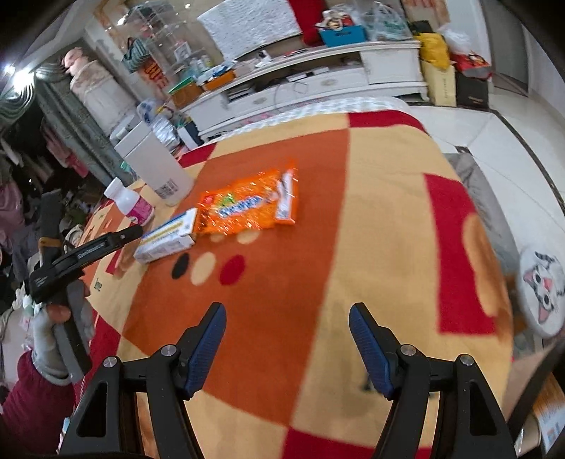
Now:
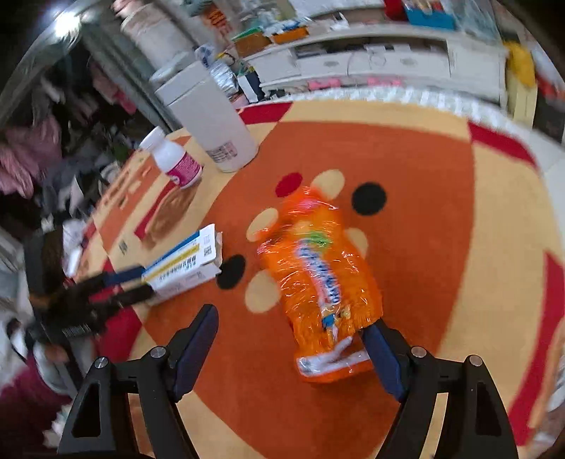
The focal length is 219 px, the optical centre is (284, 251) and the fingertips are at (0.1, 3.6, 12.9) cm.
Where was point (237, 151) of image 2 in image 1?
[178, 187]
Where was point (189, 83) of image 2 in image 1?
[137, 139]
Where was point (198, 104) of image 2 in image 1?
[145, 154]
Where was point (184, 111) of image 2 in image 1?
[135, 161]
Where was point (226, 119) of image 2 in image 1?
[166, 162]
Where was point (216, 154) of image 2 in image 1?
[163, 191]
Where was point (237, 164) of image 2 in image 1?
[179, 197]
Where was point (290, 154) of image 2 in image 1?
[216, 182]
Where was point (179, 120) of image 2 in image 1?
[132, 172]
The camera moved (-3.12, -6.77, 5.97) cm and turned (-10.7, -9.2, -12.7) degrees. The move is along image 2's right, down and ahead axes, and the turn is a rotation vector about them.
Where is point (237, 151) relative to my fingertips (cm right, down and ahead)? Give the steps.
Match in image 1: (178, 187)
Lens distortion: too large to triangulate
Depth by eye ≈ 24.8 cm
Right of the camera ≈ -5.8 cm
Down from the camera ≈ -12.3 cm
From the fingertips = (right, down, depth) - fingertips = (-5.8, -12.3, 24.8) - (0.1, 3.6, 12.9) = (-5.9, -15.9, 11.9) cm
Would closing now pinch that exact spot? no
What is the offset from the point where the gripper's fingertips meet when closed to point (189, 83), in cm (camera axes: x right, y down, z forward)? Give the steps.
Match in image 1: (137, 139)
Lens distortion: too large to triangulate
Depth by eye ≈ 16.0 cm
Right of the camera ≈ -9.9 cm
Down from the camera ≈ -17.4 cm
From the fingertips = (right, down, depth) - fingertips = (-9.9, -17.4, 16.0) - (0.1, 3.6, 12.9) = (-10.0, -21.0, 3.1) cm
Would closing now pinch that exact spot? no
